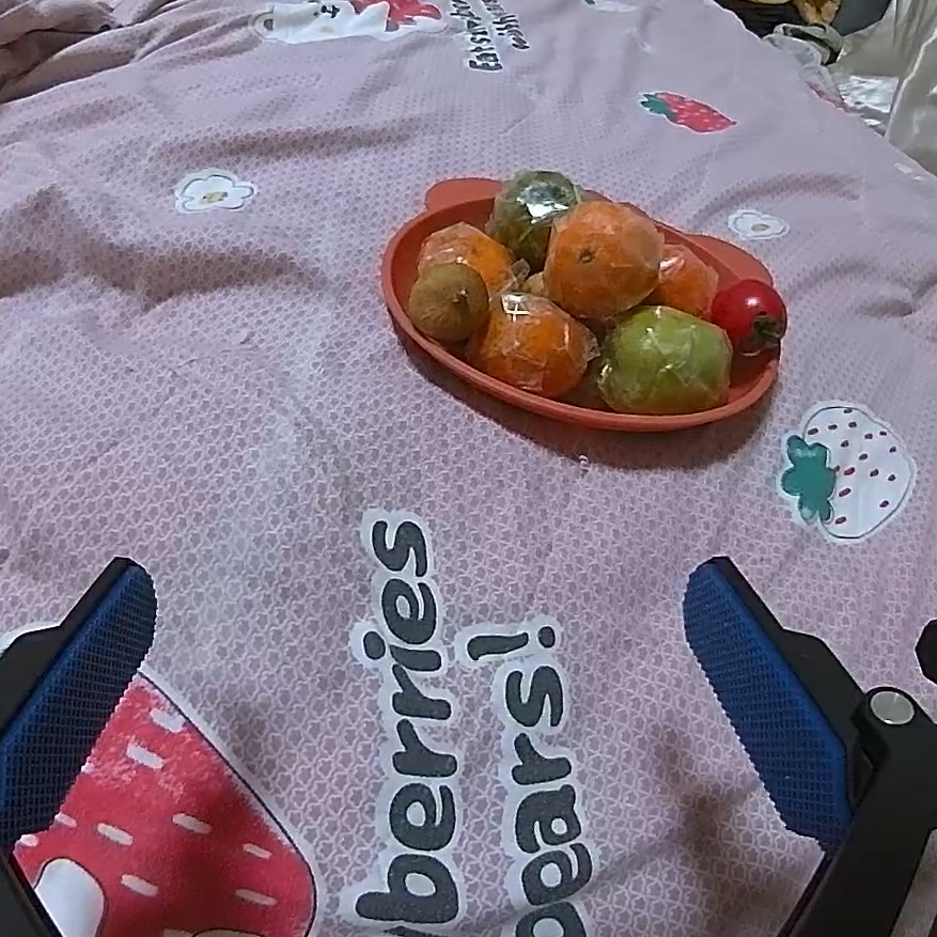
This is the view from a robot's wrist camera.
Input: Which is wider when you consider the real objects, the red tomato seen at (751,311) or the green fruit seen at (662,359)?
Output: The green fruit.
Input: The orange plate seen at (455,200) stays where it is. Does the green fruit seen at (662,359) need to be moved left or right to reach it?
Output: Left.
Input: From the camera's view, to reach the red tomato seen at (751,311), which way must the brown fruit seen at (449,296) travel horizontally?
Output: Right.
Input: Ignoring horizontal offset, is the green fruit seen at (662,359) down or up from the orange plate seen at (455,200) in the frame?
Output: Down.
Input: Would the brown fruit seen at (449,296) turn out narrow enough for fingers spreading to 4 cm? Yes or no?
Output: Yes.
